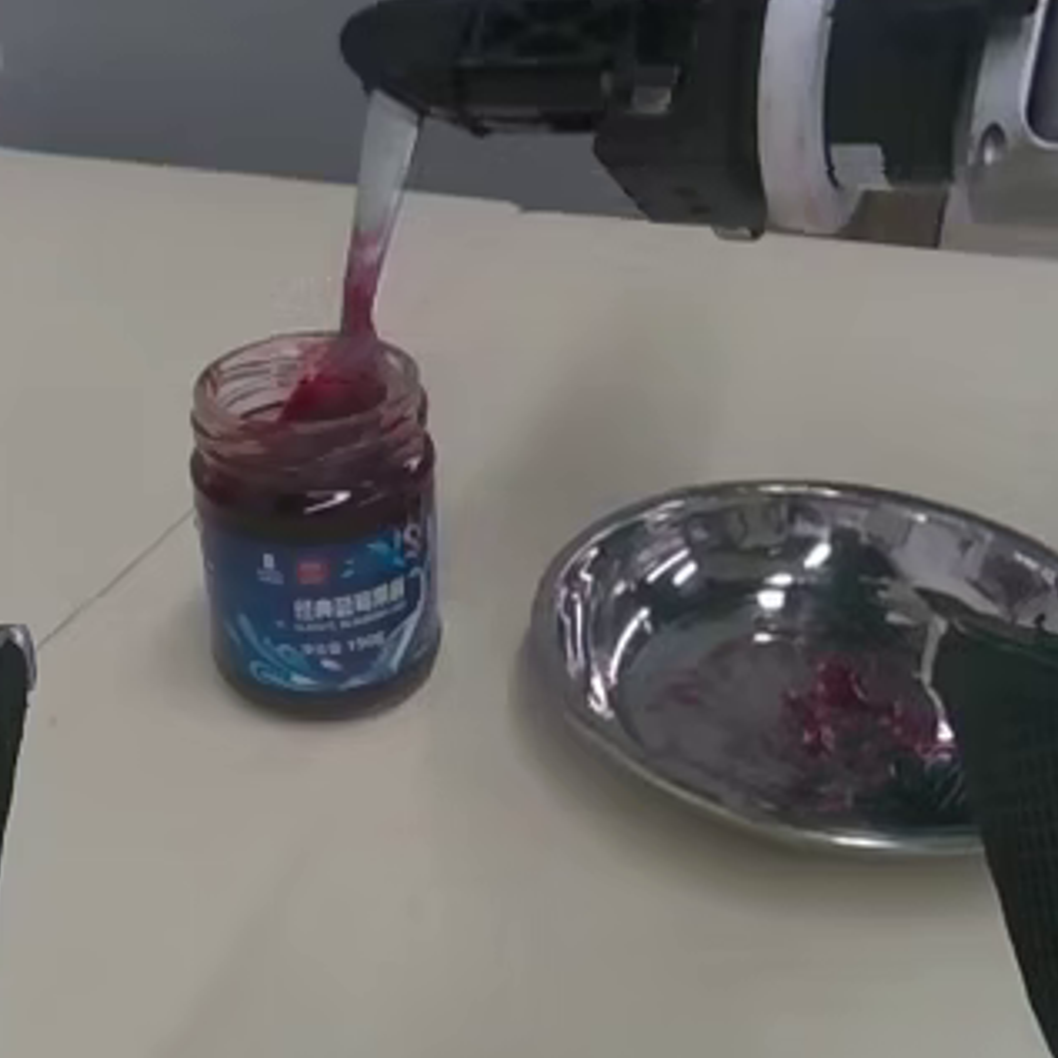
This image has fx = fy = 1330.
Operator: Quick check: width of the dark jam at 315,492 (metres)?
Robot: 0.052 metres
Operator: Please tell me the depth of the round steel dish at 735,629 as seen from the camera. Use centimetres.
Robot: 33.9 centimetres
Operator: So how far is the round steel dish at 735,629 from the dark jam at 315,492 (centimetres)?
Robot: 12.2 centimetres
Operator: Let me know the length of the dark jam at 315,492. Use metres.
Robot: 0.090 metres
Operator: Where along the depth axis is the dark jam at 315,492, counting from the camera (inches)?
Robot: 11.3 inches
